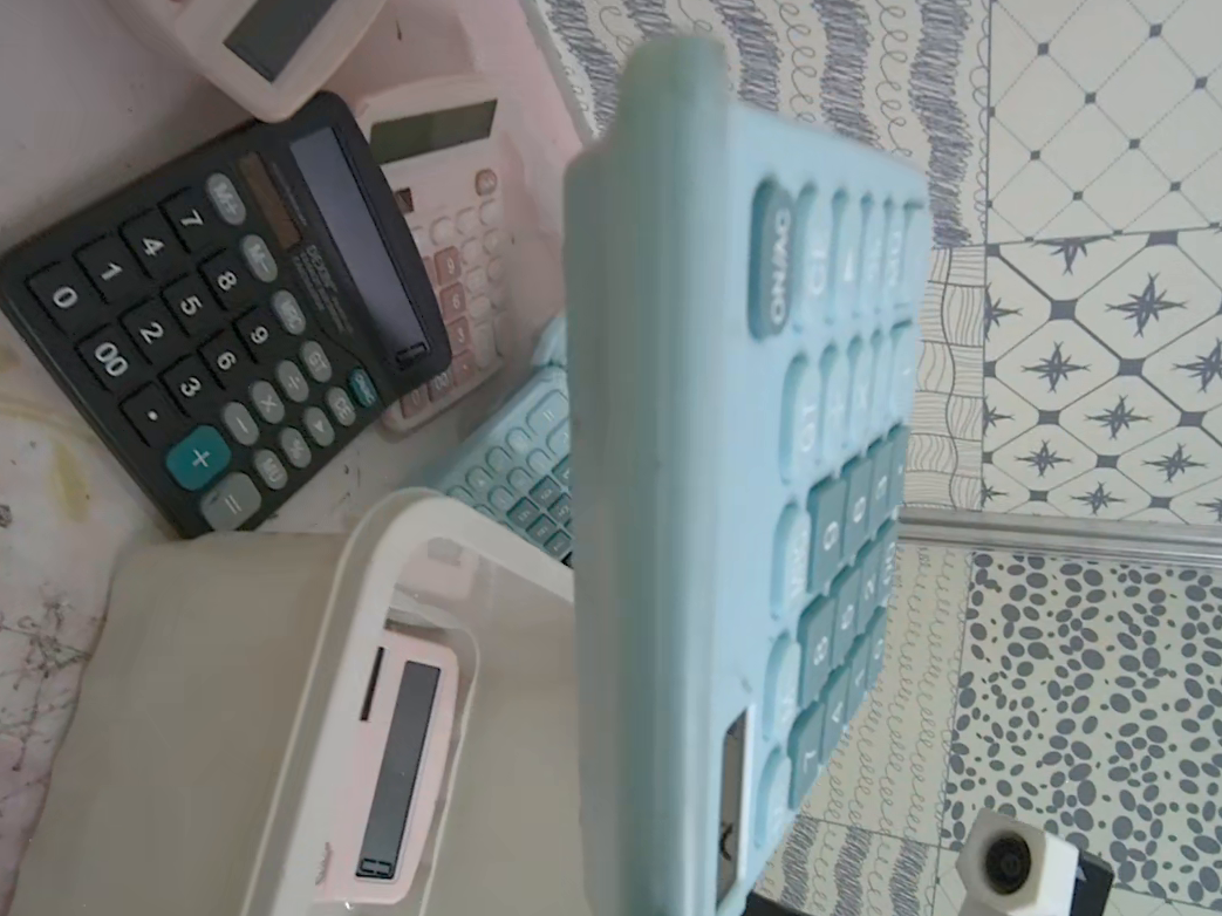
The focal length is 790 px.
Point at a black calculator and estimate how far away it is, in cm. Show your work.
Position in the image: (230, 318)
Endpoints: (82, 414), (410, 238)
Size in the image = √((410 - 82)² + (414 - 238)²) = 372 px
Real size ≈ 14.6 cm
Distance from the camera = focal length · real size / size in the image = 790 · 14.6 / 372 = 31.0 cm
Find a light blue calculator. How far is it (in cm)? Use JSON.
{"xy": [745, 254], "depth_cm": 7.4}
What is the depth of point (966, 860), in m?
0.305
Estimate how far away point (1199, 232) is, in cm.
53.3
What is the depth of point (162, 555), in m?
0.277
